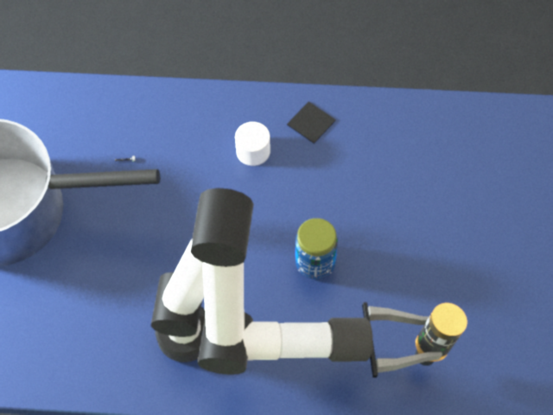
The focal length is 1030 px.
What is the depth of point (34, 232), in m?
1.55
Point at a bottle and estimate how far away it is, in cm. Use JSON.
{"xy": [441, 331], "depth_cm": 136.1}
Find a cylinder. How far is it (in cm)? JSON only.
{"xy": [252, 143], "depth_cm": 163.6}
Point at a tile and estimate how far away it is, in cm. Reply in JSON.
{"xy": [311, 122], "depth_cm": 170.6}
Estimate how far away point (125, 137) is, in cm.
170.0
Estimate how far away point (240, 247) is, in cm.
116.5
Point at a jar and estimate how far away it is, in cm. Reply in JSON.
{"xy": [316, 248], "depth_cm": 149.6}
